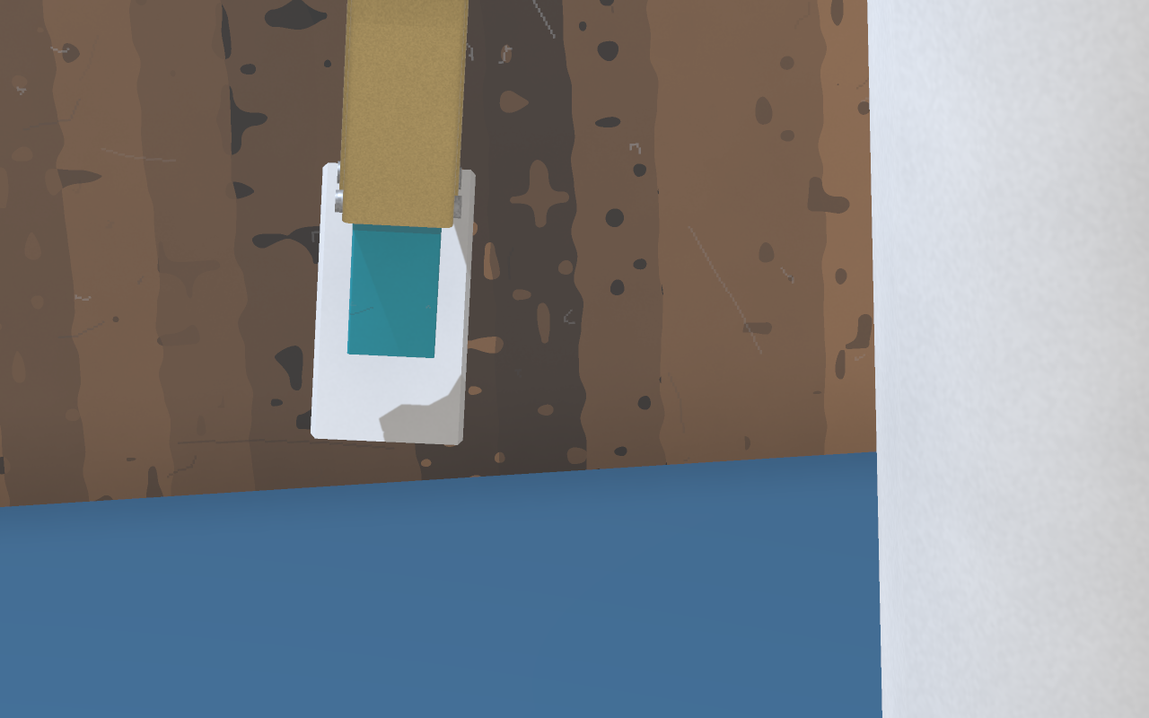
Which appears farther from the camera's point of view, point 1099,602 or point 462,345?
point 462,345

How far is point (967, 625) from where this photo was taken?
33.9 centimetres

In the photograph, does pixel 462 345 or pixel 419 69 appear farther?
pixel 462 345

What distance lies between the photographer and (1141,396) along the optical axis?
0.319 m

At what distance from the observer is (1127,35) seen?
310 mm

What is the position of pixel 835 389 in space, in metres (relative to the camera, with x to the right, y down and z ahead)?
(0.090, 0.010, 1.298)

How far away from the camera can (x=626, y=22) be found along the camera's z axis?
1.246 m

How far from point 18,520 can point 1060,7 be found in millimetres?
996

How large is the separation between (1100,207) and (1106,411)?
0.059 ft

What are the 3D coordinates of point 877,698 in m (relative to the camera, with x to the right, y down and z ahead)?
(0.091, 0.102, 1.127)

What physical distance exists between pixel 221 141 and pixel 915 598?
3.023 feet

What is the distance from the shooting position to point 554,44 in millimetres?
1247

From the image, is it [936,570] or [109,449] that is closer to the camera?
[936,570]

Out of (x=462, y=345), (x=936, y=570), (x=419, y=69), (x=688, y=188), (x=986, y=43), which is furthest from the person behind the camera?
(x=688, y=188)

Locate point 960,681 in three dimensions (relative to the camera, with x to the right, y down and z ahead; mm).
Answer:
(35, 29, 342)

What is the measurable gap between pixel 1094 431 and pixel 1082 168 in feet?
0.076

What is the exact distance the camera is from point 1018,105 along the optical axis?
31.8 cm

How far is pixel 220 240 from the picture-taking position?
4.140ft

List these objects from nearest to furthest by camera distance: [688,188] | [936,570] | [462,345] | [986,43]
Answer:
[986,43] < [936,570] < [462,345] < [688,188]

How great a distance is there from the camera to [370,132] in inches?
28.96

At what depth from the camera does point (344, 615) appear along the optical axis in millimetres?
1197

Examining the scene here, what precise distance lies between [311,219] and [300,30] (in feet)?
0.216

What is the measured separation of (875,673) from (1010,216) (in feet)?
2.726
